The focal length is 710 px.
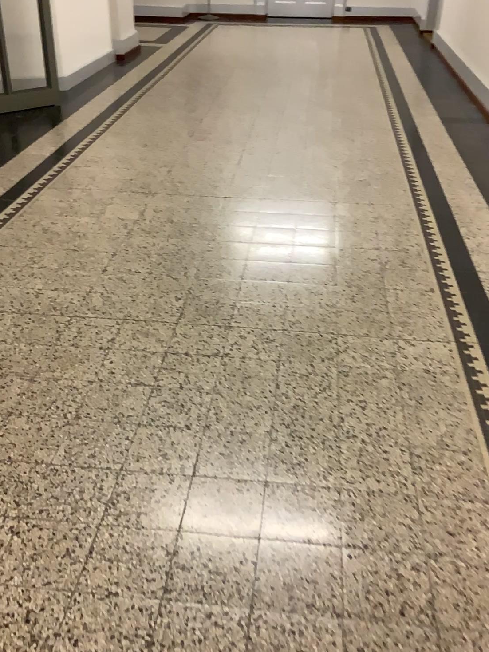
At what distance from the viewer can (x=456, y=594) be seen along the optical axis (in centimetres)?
163

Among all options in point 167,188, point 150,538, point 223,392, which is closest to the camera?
point 150,538

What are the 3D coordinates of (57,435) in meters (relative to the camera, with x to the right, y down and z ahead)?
(-0.55, 0.32, 2.10)

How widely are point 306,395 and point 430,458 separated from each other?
1.46 feet

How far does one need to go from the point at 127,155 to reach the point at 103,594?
11.0 feet

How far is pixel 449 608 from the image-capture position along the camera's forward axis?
1.60 m

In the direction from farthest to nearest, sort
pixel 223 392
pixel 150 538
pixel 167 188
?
pixel 167 188 > pixel 223 392 > pixel 150 538

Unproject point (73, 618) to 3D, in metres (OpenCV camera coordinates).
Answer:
(-0.37, 0.63, 1.56)

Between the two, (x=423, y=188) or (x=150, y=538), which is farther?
(x=423, y=188)

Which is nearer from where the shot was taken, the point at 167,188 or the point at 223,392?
the point at 223,392

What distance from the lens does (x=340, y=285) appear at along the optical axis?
9.65 feet

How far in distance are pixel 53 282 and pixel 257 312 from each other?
88 centimetres

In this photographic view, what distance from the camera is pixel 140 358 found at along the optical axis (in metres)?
2.46

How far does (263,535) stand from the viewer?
5.80ft

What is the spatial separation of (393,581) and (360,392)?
2.46 feet

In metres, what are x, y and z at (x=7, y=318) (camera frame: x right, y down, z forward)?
(-0.90, -0.03, 2.69)

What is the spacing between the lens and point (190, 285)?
293 centimetres

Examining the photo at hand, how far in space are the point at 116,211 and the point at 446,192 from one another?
181cm

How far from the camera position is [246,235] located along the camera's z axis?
3.38m

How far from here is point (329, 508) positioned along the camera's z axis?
1.85m

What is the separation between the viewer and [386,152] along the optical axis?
4.57m

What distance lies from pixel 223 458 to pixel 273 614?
0.53 meters
